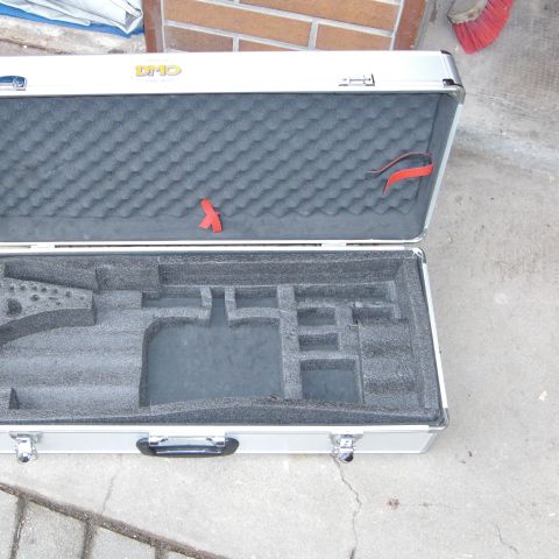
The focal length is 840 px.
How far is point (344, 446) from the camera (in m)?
1.145
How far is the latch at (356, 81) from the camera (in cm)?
103.5
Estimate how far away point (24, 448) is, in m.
1.165
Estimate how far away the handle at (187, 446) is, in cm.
117.2
